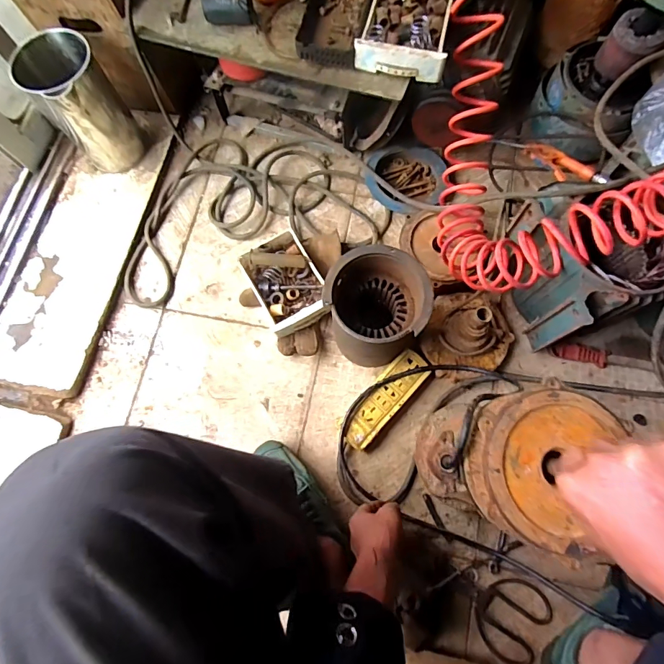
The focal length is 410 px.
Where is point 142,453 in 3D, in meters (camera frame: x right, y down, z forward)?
(-0.116, 0.074, 0.255)

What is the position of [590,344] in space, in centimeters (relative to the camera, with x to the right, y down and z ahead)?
(46.4, 2.2, 73.6)

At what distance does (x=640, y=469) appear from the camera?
0.27 meters

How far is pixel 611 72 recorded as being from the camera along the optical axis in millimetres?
707

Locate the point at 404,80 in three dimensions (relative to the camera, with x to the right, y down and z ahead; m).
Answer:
(0.110, -0.382, 0.623)

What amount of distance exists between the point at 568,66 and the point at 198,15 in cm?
67.0

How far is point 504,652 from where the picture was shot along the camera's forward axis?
610mm

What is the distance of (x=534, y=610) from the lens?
2.038 feet

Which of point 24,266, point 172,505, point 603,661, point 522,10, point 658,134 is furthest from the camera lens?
point 24,266

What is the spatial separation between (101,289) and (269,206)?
1.203 feet

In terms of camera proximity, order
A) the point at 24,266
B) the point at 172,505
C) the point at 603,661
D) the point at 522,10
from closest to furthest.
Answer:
the point at 172,505 → the point at 603,661 → the point at 522,10 → the point at 24,266

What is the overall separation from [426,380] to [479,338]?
11.5 centimetres

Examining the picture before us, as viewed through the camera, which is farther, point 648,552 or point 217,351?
point 217,351

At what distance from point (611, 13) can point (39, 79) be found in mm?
1048

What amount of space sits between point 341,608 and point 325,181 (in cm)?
73.6

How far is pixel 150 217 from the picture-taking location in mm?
841

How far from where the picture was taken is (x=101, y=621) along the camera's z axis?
0.716 feet

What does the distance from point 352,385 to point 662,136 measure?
2.013 feet

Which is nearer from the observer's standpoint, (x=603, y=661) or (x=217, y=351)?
(x=603, y=661)

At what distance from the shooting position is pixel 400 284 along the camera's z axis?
2.075 feet

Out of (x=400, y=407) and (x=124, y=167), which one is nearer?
(x=400, y=407)

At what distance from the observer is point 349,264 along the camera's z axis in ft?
1.96

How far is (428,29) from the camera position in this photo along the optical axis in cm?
60.8
